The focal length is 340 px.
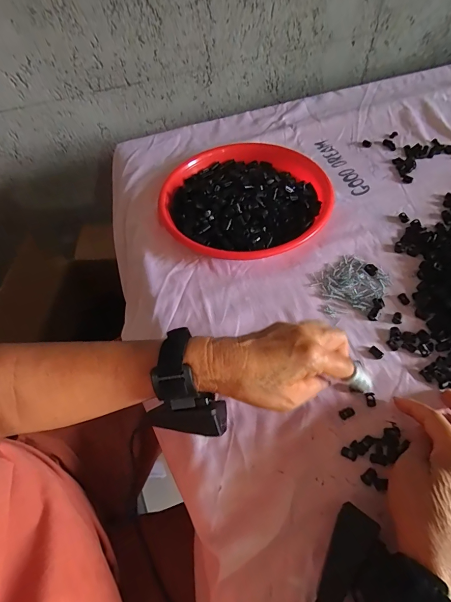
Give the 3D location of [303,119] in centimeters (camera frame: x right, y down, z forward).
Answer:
(14.9, -34.8, 65.1)

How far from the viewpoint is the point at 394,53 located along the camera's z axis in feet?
2.977

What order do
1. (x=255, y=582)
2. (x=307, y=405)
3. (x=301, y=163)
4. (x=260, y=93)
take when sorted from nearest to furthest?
(x=255, y=582) → (x=307, y=405) → (x=301, y=163) → (x=260, y=93)

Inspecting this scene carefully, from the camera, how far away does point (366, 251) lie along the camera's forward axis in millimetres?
462

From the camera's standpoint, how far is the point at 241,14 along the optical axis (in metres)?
0.721

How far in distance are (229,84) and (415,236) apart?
24.40 inches

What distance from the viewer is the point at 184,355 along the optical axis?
11.30 inches

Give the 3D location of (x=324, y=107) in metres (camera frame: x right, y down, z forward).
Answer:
(0.196, -0.383, 0.671)

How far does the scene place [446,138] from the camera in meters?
0.589

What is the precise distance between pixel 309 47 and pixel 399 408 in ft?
2.852

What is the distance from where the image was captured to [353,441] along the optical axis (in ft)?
1.079

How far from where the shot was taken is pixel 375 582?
23.7 centimetres

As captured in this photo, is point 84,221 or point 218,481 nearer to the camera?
point 218,481

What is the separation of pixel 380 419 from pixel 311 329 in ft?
0.402

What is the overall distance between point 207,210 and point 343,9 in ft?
2.257

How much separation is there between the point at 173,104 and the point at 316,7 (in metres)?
0.380

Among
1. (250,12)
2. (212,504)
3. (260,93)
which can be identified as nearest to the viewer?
(212,504)

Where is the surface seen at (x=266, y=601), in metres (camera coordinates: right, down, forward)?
(0.033, 0.239, 0.271)

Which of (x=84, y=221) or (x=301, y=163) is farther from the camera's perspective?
(x=84, y=221)

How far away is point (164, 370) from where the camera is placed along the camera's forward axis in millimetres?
285

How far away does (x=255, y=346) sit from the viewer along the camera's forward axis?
0.295m

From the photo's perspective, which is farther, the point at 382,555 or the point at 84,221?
the point at 84,221

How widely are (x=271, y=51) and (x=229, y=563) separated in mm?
962
